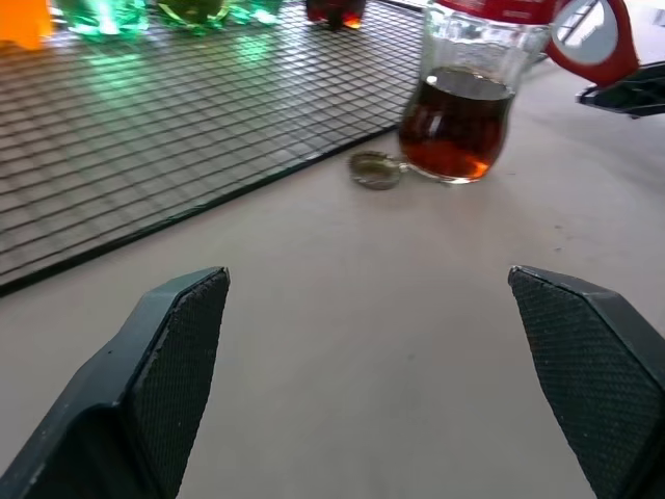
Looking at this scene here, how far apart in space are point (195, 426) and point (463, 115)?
7.56 inches

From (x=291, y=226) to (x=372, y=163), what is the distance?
0.232ft

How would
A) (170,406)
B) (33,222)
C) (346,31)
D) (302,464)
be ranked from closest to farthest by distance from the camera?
(170,406)
(302,464)
(33,222)
(346,31)

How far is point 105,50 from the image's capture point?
0.277 metres

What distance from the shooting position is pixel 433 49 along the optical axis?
0.207 metres

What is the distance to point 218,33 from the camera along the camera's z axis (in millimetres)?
333

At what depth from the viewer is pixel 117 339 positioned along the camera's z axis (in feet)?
0.217

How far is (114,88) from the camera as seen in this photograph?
0.782 ft

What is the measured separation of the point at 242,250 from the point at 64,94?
0.511ft

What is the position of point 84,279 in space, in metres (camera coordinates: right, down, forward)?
(-0.087, 0.010, 0.143)

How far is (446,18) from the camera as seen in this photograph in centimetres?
19.4

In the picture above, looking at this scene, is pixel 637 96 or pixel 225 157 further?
pixel 637 96

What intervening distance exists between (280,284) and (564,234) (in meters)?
0.144

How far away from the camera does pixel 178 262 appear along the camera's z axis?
153 millimetres

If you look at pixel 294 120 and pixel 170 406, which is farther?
pixel 294 120

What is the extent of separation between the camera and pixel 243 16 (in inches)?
14.20

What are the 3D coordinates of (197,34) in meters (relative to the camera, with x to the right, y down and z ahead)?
(-0.108, -0.171, 0.323)

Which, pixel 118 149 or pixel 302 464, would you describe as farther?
pixel 118 149

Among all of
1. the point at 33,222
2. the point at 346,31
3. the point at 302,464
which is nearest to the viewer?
the point at 302,464

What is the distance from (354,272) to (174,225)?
77 millimetres

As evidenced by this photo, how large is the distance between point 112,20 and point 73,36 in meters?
0.031

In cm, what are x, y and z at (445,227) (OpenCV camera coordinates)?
(5.3, -1.1, 19.6)

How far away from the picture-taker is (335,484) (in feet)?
0.343
